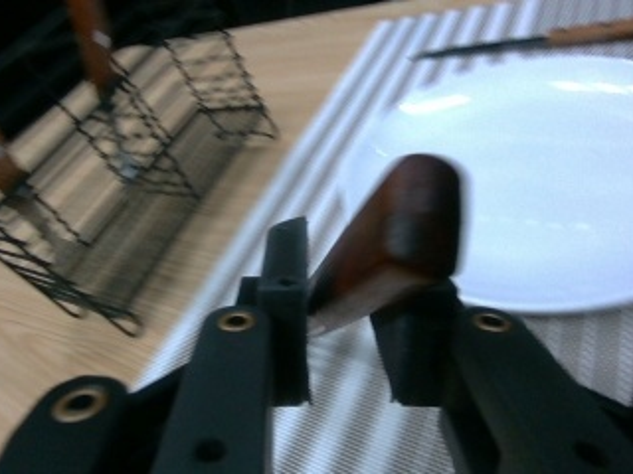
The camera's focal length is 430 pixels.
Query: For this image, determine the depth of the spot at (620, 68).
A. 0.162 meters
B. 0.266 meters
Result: B. 0.266 meters
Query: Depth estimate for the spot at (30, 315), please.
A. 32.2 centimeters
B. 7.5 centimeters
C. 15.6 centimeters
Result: A. 32.2 centimeters
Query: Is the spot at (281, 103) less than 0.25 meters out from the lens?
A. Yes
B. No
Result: B. No
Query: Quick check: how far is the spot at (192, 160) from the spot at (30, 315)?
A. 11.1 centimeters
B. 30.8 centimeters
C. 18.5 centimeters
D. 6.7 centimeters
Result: C. 18.5 centimeters
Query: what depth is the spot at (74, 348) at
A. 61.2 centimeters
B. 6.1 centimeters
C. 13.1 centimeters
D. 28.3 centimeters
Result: D. 28.3 centimeters
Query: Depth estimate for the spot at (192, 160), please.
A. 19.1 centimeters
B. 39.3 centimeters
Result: B. 39.3 centimeters
